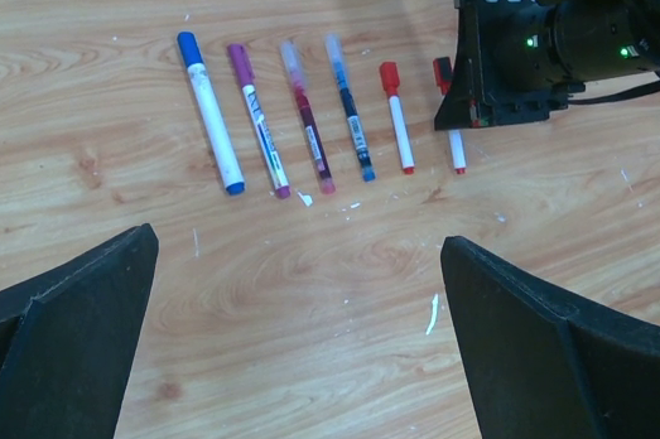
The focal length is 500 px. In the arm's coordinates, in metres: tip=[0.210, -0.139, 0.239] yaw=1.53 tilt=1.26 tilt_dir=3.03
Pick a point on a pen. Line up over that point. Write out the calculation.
Pen: at (239, 56)
Spot straight below the gripper: (227, 319)
Gap right in the picture ≈ -0.010 m (measured in the arm's xy plane; from this camera angle, the point appears right of the landing spot)
Gap up in the picture ≈ 0.214 m
Picture right, in the arm's axes = (cos(yaw), sin(yaw)) = (cos(1.53), sin(1.53)) = (0.041, 0.999)
Picture up, in the arm's axes = (-sin(yaw), cos(yaw)) = (-0.999, 0.041)
Move = gap right * picture right + gap up * picture up = -0.010 * (0.041, 0.999) + 0.214 * (-0.999, 0.041) = (-0.214, -0.001) m
New position = tip + move = (0.210, -0.139) + (-0.214, -0.001) = (-0.004, -0.140) m
Distance to move = sqrt((-0.214)^2 + (-0.001)^2) = 0.214 m
Already lined up (within 0.02 m)? 0.214 >= 0.02, so no
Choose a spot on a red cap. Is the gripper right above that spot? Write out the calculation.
Red cap: at (390, 81)
Spot straight below the gripper: (227, 319)
Gap right in the picture ≈ 0.127 m
Gap up in the picture ≈ 0.212 m
Picture right, in the arm's axes = (cos(yaw), sin(yaw)) = (cos(1.53), sin(1.53)) = (0.041, 0.999)
Picture up, in the arm's axes = (-sin(yaw), cos(yaw)) = (-0.999, 0.041)
Move = gap right * picture right + gap up * picture up = 0.127 * (0.041, 0.999) + 0.212 * (-0.999, 0.041) = (-0.207, 0.136) m
New position = tip + move = (0.210, -0.139) + (-0.207, 0.136) = (0.003, -0.003) m
Distance to move = sqrt((-0.207)^2 + 0.136^2) = 0.248 m
Lined up (within 0.02 m)? 0.248 >= 0.02, so no
